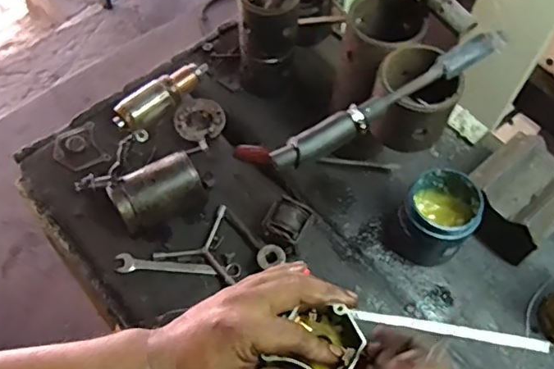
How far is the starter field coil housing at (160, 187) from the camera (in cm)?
75.1
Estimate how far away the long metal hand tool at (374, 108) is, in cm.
55.0
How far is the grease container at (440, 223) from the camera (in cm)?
70.6
